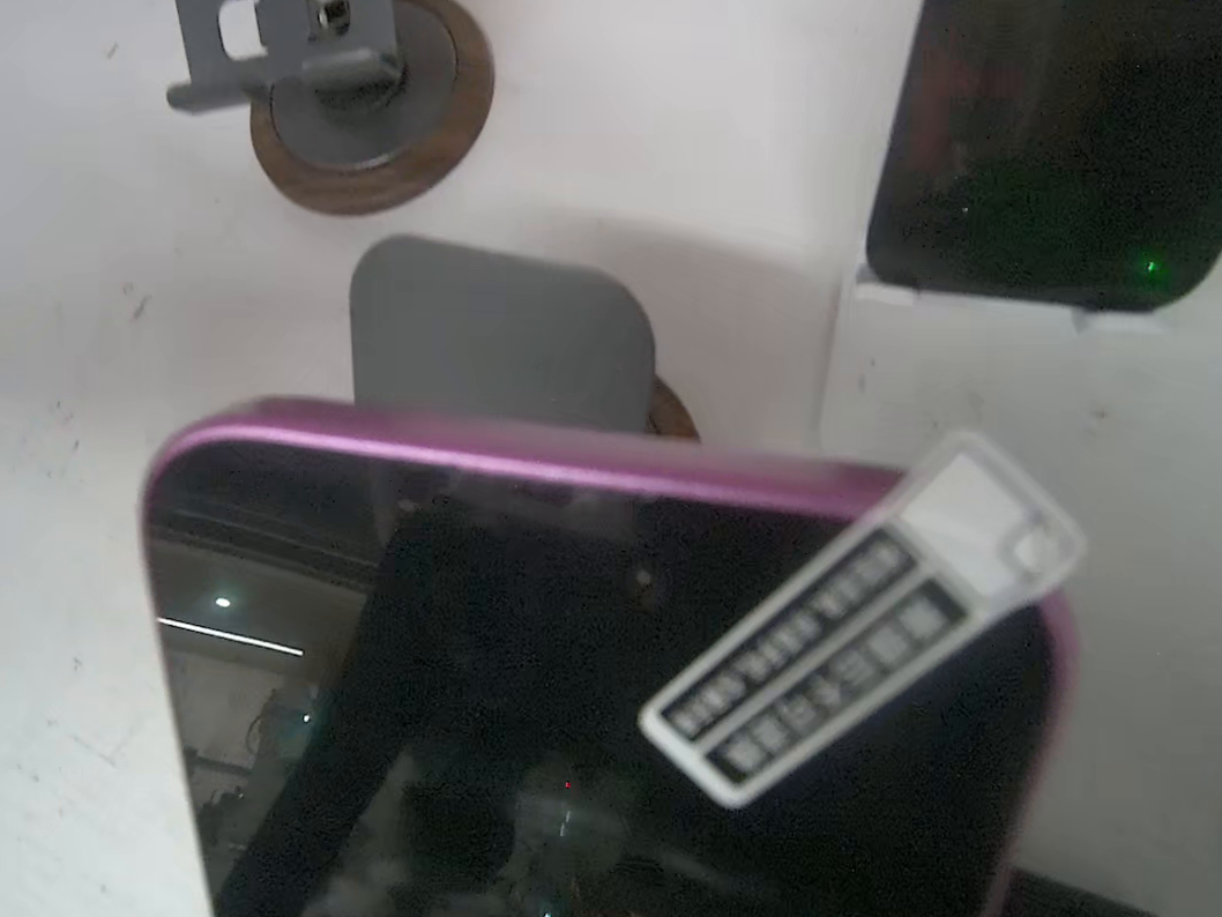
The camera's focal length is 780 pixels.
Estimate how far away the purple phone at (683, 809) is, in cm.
6.7
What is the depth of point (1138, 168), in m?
0.159
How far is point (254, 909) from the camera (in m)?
0.079
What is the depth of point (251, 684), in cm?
6.8
